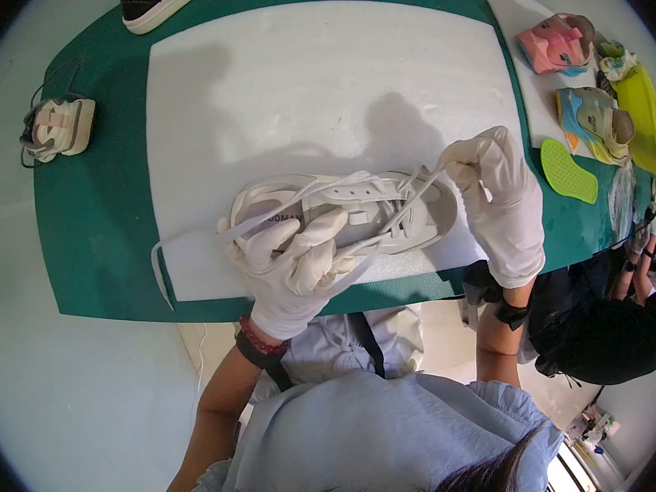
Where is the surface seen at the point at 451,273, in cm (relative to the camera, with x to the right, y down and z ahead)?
(16.9, 3.8, 31.5)

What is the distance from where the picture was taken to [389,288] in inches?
12.40

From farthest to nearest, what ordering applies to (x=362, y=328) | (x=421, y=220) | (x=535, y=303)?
(x=535, y=303), (x=362, y=328), (x=421, y=220)

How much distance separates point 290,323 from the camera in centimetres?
24.9

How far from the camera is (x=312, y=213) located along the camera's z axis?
0.23m

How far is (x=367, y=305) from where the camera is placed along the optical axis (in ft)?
1.05

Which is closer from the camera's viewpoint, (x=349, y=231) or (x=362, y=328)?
(x=349, y=231)

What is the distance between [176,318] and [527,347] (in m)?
1.06

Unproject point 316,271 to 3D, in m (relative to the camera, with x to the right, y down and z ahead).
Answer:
(-0.009, 0.019, 0.192)

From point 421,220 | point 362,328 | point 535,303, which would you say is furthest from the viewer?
point 535,303

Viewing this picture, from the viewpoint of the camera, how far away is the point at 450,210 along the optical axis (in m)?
0.24

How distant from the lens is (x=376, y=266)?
295 mm

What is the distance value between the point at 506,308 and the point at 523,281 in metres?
0.06

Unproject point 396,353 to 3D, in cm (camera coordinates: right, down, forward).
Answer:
(12.4, 19.5, 41.8)

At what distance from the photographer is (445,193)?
0.23 meters

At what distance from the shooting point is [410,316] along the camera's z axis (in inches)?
18.38

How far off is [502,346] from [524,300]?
0.366 ft

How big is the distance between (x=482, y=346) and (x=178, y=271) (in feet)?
1.42

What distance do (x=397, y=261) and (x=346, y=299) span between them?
8.1cm

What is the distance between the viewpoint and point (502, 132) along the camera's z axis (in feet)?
0.49

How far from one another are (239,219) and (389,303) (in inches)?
8.84
